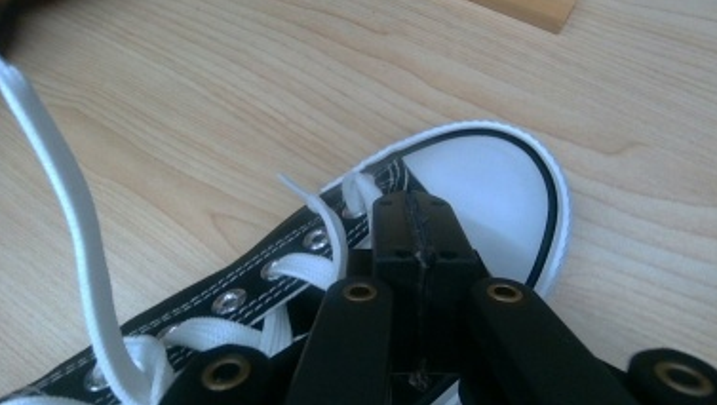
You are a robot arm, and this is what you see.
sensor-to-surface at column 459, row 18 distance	22.0 centimeters
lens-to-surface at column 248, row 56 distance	22.5 centimeters
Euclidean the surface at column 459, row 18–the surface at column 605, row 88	8.2 centimeters
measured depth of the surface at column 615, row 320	16.1 centimeters
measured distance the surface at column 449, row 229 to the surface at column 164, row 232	15.1 centimeters
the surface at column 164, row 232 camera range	19.4 centimeters
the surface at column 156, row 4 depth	24.5 centimeters
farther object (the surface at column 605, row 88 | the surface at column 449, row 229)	the surface at column 605, row 88
